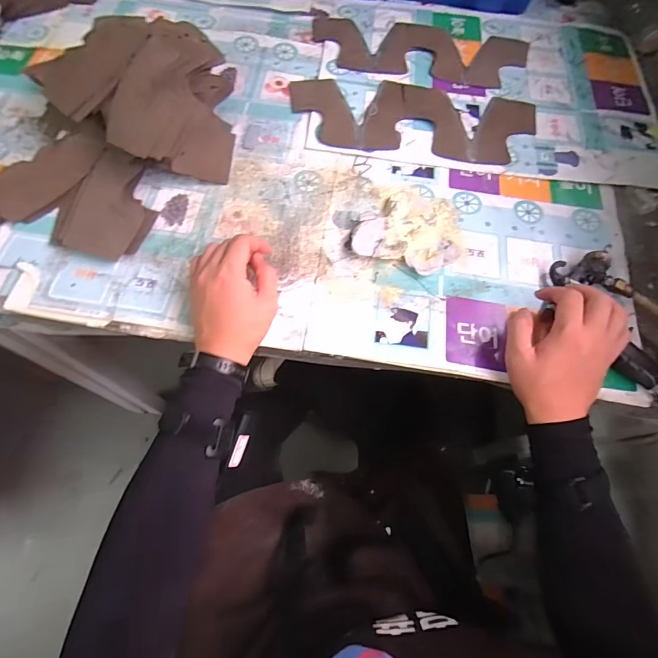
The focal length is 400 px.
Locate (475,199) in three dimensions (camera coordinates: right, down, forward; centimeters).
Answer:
(19.6, -17.3, 53.3)

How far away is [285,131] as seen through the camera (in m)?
0.571

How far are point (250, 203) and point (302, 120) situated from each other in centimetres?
16.8

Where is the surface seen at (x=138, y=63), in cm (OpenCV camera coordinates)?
(-22.9, -31.9, 47.8)

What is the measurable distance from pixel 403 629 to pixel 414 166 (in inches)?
21.00

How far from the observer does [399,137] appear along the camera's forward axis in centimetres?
57.2

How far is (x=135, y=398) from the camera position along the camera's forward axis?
0.872m

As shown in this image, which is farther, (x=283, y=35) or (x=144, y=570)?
(x=283, y=35)

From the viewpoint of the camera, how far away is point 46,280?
1.493ft

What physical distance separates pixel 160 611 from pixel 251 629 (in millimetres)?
205

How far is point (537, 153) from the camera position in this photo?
1.878 feet

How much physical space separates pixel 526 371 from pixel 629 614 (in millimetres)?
231

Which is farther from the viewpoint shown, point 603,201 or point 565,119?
point 565,119

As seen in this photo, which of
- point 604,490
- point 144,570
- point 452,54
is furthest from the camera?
point 452,54

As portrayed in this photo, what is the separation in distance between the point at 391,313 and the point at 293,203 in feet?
0.651

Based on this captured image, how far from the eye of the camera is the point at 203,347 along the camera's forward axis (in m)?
0.399

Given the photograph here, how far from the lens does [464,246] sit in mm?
504

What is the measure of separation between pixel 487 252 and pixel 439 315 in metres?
0.116

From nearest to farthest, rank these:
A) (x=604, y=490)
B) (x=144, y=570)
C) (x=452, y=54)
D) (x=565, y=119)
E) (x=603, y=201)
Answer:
1. (x=144, y=570)
2. (x=604, y=490)
3. (x=603, y=201)
4. (x=565, y=119)
5. (x=452, y=54)

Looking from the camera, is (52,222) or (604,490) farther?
(52,222)

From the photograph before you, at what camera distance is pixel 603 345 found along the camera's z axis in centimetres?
39.3

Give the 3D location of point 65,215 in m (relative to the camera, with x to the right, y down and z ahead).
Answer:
(-0.322, -0.138, 0.486)

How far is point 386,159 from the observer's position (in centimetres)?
55.9
